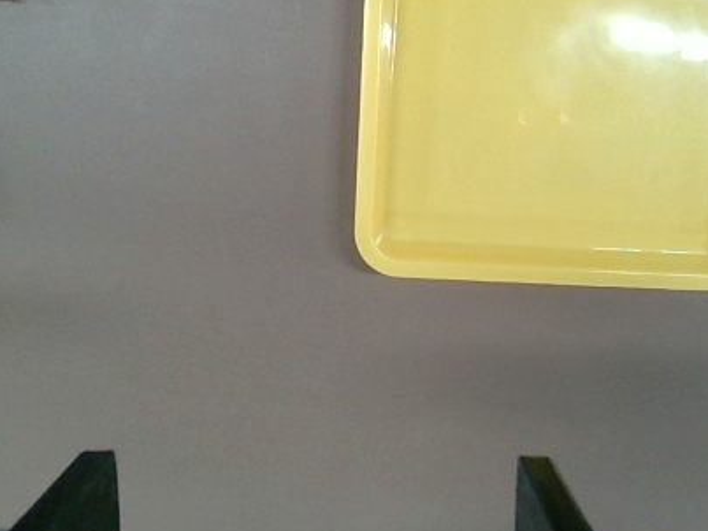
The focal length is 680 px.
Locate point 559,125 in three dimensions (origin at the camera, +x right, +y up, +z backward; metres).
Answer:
(0.167, 0.114, -0.544)

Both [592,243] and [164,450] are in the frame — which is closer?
[592,243]

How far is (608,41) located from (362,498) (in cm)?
44.8

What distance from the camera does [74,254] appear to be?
0.578 m

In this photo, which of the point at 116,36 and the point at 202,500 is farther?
the point at 202,500

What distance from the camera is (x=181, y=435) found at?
0.618 metres

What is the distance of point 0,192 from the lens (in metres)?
0.567

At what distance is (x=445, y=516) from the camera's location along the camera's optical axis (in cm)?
63.3

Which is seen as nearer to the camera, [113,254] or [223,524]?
[113,254]

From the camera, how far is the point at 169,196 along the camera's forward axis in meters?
0.565

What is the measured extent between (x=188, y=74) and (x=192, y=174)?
0.265 feet

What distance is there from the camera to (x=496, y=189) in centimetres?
55.8

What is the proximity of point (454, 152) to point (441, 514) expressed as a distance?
330mm

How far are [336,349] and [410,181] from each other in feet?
0.518

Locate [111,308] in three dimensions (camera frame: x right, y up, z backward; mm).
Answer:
(-208, -36, -590)

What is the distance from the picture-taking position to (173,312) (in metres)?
0.589

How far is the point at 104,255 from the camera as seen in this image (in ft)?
1.898

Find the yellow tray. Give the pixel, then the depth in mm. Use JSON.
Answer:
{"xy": [382, 115], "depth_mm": 534}
